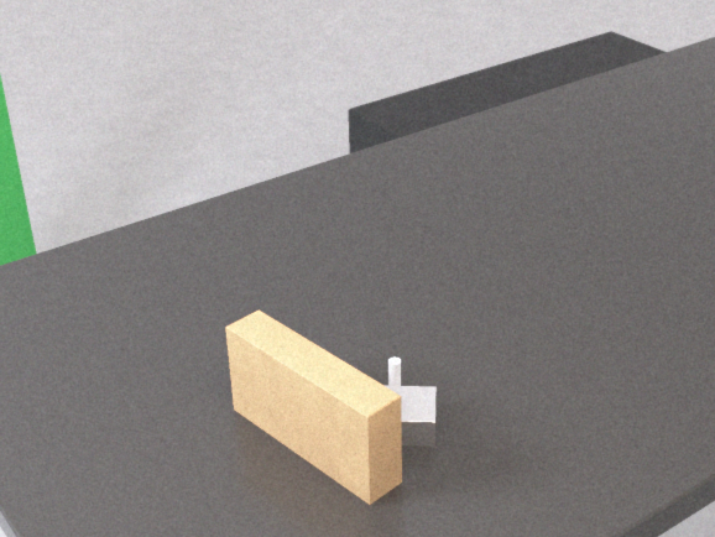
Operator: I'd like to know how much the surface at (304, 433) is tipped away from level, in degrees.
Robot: 90
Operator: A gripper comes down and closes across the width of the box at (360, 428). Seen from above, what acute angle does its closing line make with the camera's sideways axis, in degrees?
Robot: 43
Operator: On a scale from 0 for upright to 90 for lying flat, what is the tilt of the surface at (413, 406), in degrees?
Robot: 90
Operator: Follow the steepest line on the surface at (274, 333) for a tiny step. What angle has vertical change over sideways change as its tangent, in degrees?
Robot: 0
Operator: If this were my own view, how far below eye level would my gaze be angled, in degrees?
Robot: 32
